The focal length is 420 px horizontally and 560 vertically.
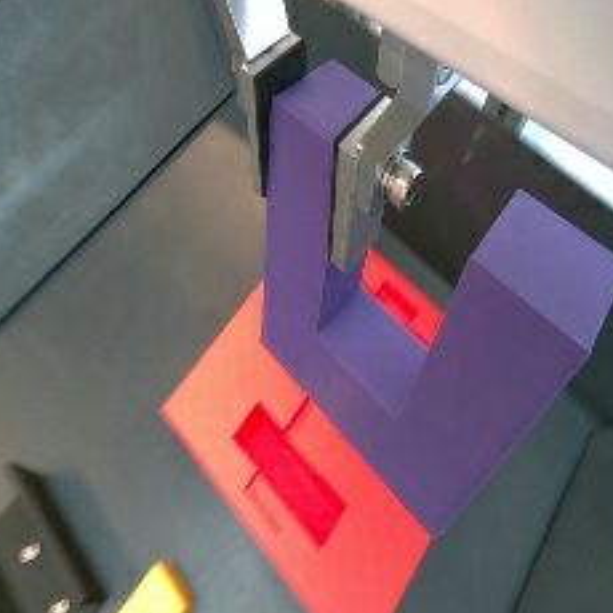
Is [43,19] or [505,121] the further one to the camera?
[43,19]

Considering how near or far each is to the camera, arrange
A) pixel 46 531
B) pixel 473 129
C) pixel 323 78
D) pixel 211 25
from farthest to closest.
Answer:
pixel 211 25, pixel 473 129, pixel 46 531, pixel 323 78

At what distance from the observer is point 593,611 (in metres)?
0.337

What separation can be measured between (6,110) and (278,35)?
0.470 metres

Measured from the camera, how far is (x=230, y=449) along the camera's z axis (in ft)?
1.205

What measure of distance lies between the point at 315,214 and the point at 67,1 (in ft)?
1.654

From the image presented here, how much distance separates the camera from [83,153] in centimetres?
49.0

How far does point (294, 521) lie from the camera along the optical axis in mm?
347

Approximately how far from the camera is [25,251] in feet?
1.532

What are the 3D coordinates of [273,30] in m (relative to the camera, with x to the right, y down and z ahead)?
(-0.010, -0.064, 0.126)

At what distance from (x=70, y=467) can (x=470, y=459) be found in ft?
1.353

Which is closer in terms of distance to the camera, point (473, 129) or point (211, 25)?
point (473, 129)

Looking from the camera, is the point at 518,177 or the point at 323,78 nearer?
the point at 323,78

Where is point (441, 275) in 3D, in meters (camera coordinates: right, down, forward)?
(0.153, -0.027, 0.480)

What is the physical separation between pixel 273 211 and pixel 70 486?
37.4 centimetres

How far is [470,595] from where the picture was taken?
1.239 ft

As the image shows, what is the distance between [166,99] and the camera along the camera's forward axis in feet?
1.759

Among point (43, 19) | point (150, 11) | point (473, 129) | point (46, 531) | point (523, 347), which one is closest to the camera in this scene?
point (523, 347)

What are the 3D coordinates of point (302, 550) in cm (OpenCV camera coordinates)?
(-0.3, 14.8, 34.0)

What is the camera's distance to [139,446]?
16.56 inches

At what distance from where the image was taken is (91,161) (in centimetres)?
49.6

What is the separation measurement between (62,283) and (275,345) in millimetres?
402

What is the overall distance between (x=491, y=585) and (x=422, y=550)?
0.092 m
